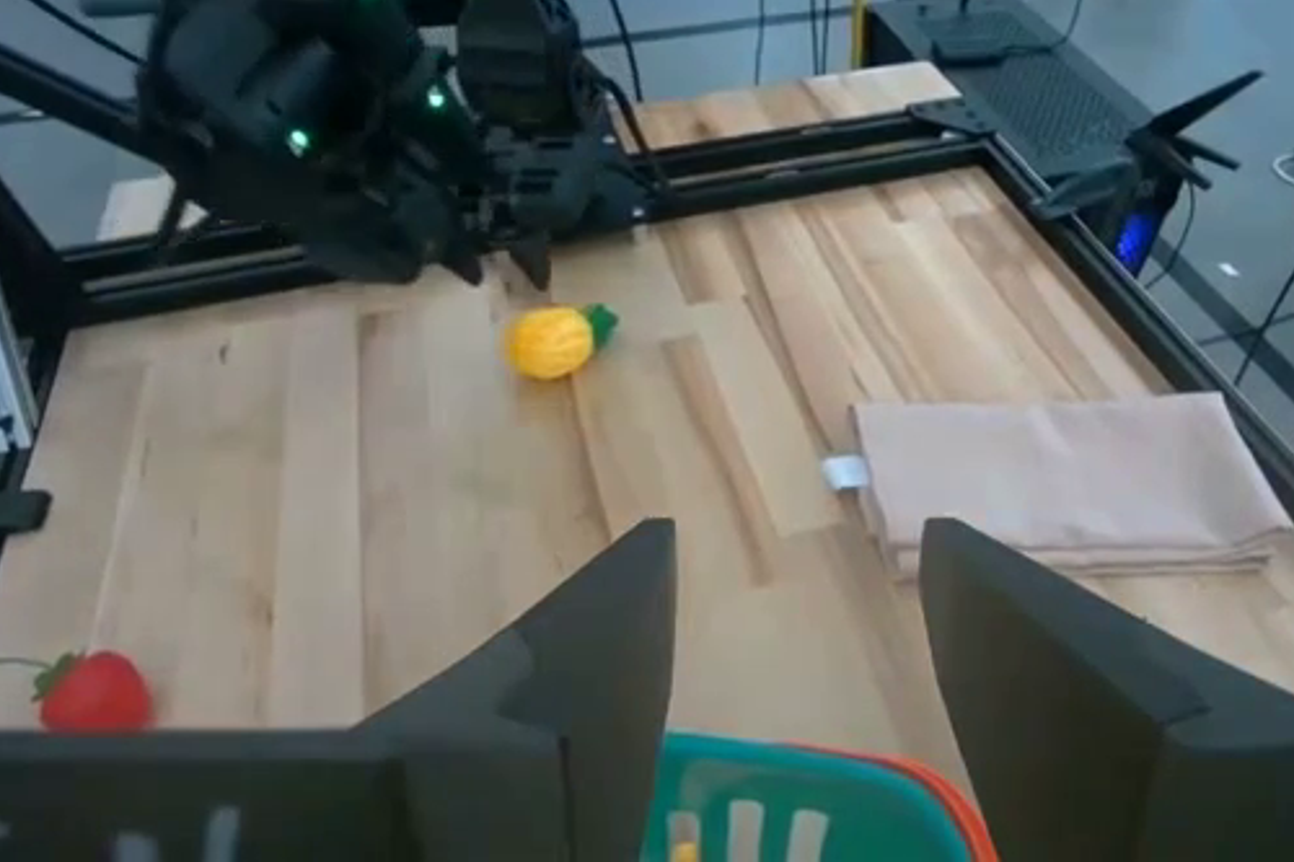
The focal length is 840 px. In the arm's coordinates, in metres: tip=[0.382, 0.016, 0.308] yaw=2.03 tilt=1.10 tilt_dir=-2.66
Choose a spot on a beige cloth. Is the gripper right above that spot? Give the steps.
Beige cloth: at (1119, 487)
Where the gripper would land: below the image
Error right in the image ≈ 0.209 m
Error up in the image ≈ 0.239 m
Image right, in the arm's axes = (cos(yaw), sin(yaw)) = (cos(2.03), sin(2.03)) = (-0.443, 0.896)
Image up, in the arm's axes = (-sin(yaw), cos(yaw)) = (-0.896, -0.443)
Move = error right · image right + error up · image up = 0.209 · (-0.443, 0.896) + 0.239 · (-0.896, -0.443) = (-0.307, 0.081) m
New position = tip + move = (0.382, 0.016) + (-0.307, 0.081) = (0.075, 0.097) m
Distance to move = √((-0.307)² + 0.081²) = 0.318 m
Lined up (within 0.02 m)? 0.318 ≥ 0.02, so no
